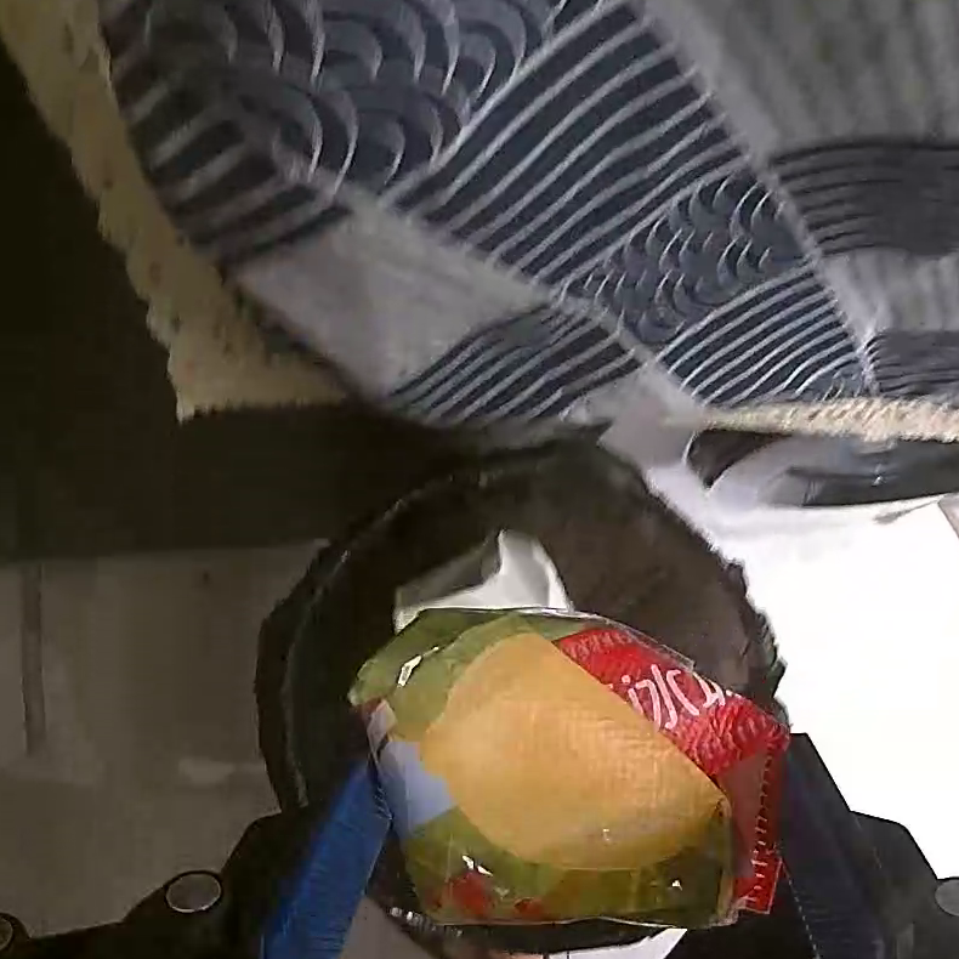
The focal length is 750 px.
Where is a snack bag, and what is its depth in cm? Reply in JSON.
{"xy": [563, 772], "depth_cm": 10.3}
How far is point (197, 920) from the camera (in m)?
0.066
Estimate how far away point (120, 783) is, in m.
0.714
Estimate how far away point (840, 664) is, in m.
0.985
